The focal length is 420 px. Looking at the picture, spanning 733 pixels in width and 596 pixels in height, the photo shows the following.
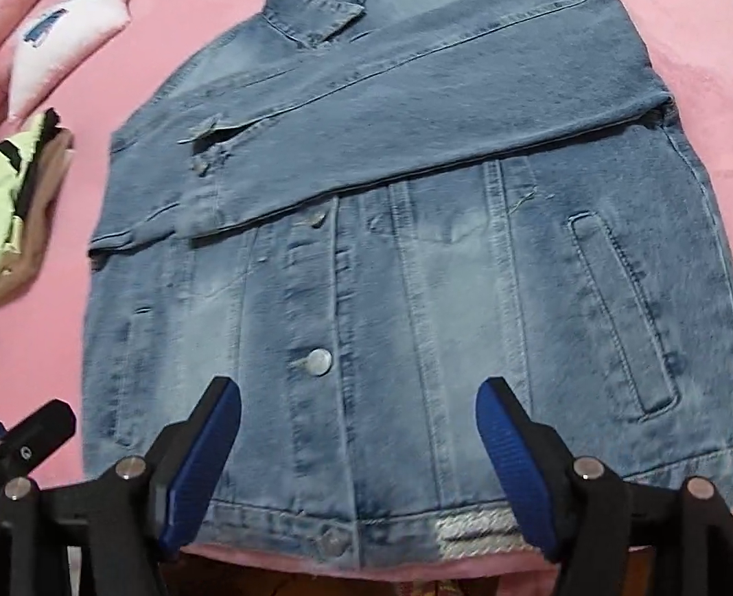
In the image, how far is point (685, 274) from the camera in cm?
19.9

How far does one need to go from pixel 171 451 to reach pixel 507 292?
0.663 feet

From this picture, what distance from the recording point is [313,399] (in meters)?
0.26

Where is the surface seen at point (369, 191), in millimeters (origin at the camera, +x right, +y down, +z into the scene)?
(2, -75, 292)

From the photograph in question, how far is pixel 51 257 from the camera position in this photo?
45.3 centimetres

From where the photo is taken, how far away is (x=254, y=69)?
0.39 metres

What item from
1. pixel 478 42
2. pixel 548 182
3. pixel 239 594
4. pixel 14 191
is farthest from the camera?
pixel 239 594

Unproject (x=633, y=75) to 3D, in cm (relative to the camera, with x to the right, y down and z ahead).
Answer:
(20.0, -16.0, 23.3)

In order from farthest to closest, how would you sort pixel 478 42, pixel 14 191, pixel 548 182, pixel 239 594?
pixel 239 594, pixel 14 191, pixel 478 42, pixel 548 182

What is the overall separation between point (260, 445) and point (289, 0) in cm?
47.5

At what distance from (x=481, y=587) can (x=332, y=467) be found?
0.60 m

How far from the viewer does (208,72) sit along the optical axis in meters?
0.42

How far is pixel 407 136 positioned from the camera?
0.30m

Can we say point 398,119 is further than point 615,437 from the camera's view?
Yes

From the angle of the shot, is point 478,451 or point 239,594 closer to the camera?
point 478,451

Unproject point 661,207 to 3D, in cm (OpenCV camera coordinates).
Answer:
(18.7, -5.3, 21.3)

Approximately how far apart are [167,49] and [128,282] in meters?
0.42

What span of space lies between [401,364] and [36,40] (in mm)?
1113

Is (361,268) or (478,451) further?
(361,268)

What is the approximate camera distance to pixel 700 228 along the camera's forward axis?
7.86 inches

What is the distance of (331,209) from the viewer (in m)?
0.30

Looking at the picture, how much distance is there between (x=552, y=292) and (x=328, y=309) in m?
0.14

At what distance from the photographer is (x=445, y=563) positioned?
0.22m
